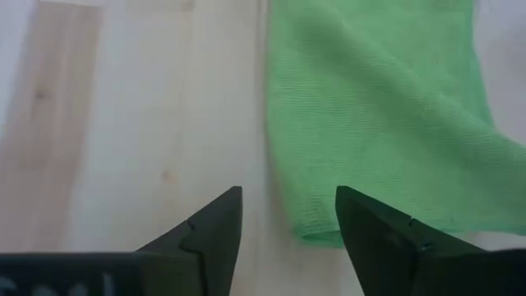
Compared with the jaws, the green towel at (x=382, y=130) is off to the right.
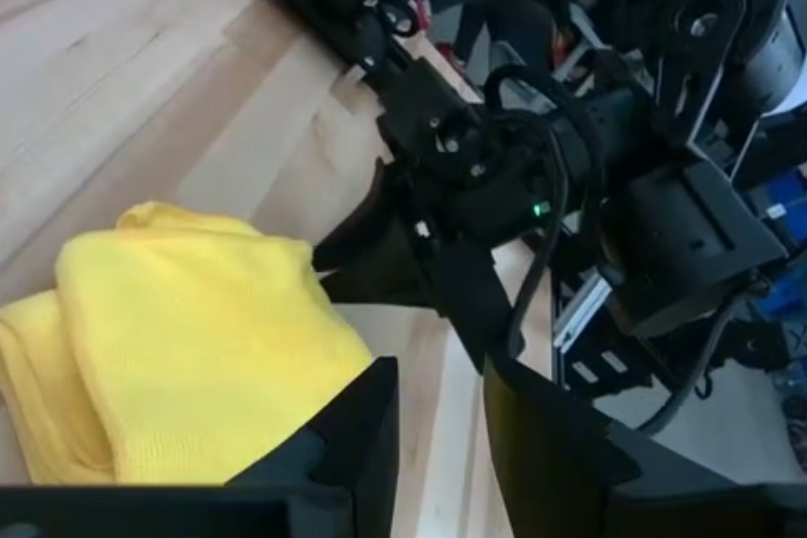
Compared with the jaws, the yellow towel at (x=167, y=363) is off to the left.
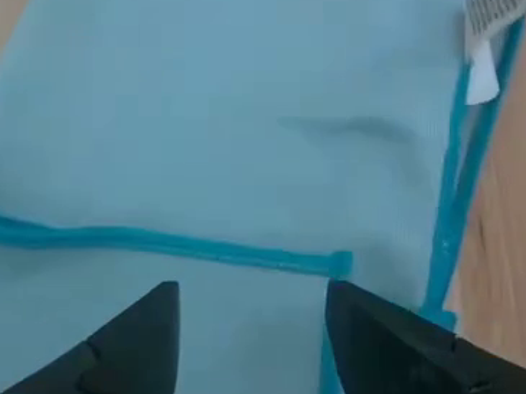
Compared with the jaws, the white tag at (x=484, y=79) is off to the right.
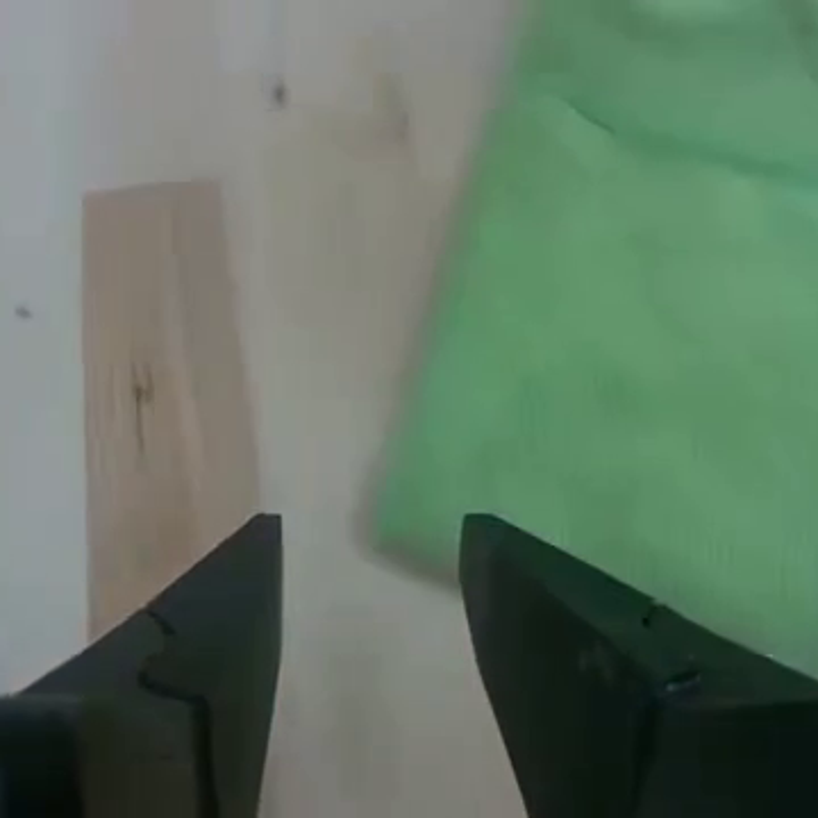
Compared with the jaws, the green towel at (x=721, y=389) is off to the right.
